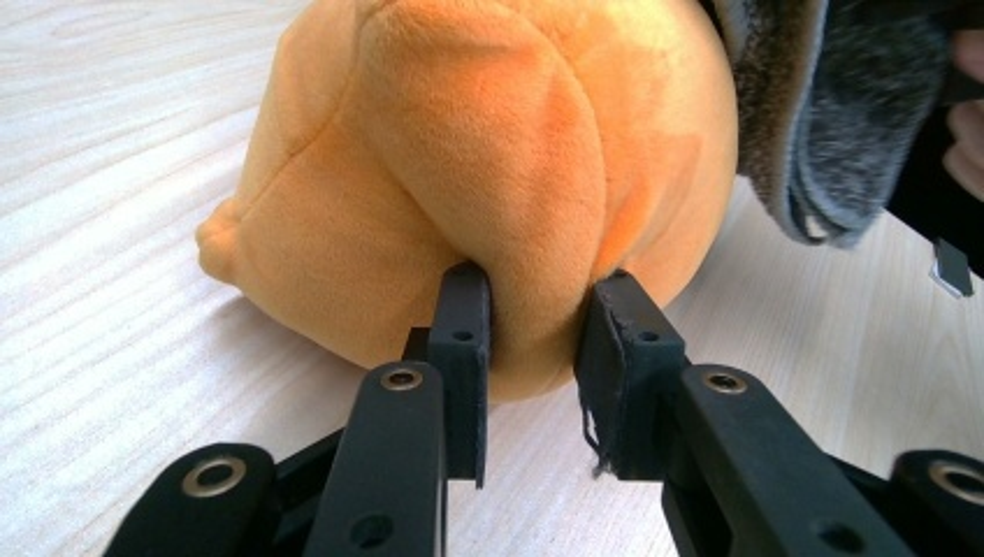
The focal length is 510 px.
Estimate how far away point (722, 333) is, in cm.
21.4
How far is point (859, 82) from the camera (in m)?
0.149
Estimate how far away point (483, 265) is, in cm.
9.2
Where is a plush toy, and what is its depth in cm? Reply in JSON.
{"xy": [511, 189], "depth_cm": 8.2}
